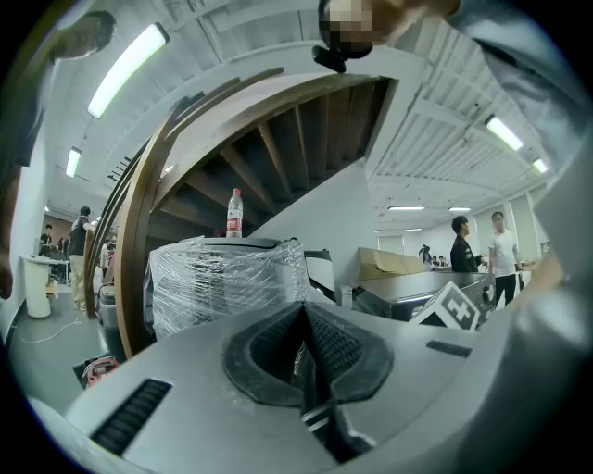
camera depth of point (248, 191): 4 feet
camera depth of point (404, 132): 5 feet
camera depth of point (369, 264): 4 feet
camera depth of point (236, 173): 3 feet
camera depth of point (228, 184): 3 feet
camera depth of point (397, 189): 9 feet
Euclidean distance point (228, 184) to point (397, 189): 12 feet
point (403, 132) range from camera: 5 feet
